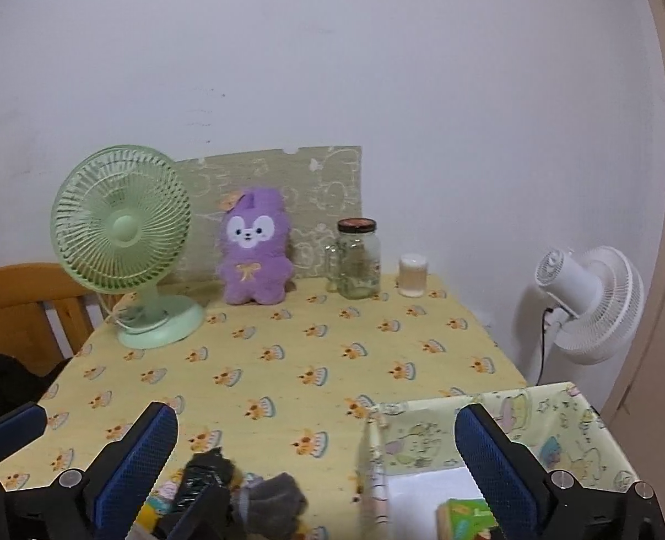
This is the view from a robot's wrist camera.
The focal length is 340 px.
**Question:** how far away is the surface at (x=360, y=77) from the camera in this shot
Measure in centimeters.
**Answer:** The camera is 60.3 cm from the surface at (x=360, y=77).

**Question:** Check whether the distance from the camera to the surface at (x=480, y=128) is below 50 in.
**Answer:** Yes

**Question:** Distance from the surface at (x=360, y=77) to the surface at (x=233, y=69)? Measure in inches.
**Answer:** ~9.8 in

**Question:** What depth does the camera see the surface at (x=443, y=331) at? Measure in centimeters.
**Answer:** Close to 51.7 cm.

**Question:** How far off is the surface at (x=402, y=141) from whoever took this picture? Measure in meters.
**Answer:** It's 0.656 m away.

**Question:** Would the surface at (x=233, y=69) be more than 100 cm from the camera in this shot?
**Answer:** No

